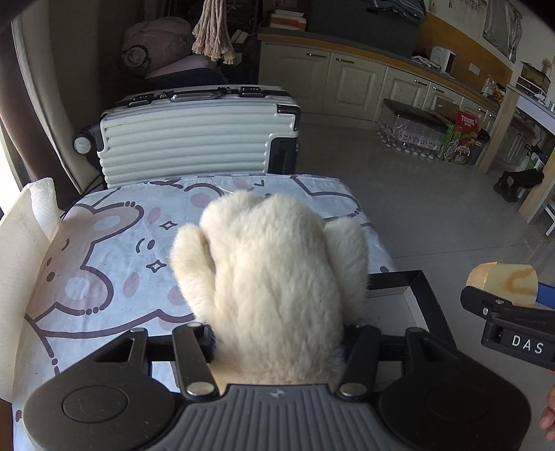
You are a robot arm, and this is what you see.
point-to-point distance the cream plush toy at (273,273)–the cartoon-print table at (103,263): 0.44 m.
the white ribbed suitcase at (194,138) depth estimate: 0.52 m.
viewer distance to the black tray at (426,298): 0.37 m.
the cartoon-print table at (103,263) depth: 0.41 m.
